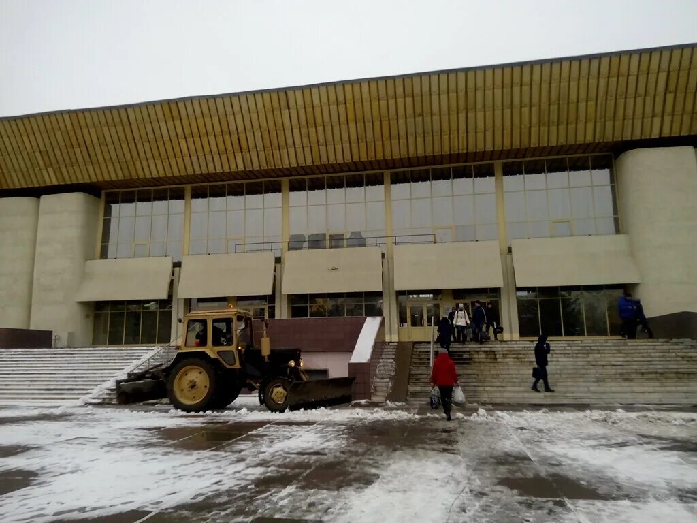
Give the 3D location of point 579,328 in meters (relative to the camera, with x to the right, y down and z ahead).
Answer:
(10.91, 3.17, 24.20)

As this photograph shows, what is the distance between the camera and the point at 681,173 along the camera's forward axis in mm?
23000

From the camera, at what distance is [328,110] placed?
24359mm

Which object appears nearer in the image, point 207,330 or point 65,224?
point 207,330

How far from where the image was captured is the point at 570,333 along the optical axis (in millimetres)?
24266

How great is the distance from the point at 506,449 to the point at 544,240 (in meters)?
18.9

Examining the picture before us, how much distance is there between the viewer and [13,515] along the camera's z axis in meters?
4.68

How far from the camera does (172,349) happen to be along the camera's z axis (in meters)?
21.9

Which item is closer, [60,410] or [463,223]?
[60,410]

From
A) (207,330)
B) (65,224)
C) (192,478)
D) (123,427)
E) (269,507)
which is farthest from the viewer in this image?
(65,224)

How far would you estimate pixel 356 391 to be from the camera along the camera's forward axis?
13.9 metres

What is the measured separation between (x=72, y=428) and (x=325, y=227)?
1816 centimetres

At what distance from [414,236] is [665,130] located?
12.2 metres

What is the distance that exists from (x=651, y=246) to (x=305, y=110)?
16.9 meters

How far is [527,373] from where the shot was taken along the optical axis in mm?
15859

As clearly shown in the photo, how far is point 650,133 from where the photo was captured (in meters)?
23.1

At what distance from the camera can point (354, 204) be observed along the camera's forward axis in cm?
2727

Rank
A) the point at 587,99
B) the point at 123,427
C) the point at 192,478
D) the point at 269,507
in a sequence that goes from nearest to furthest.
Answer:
the point at 269,507 < the point at 192,478 < the point at 123,427 < the point at 587,99

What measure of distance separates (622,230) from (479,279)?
7.26m

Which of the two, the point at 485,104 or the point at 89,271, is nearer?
the point at 485,104

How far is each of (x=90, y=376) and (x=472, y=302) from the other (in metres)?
17.1

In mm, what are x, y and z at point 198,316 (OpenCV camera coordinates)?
(-3601, 1315, 12297)

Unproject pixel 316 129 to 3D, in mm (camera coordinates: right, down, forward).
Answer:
(-1540, -6442, 24938)
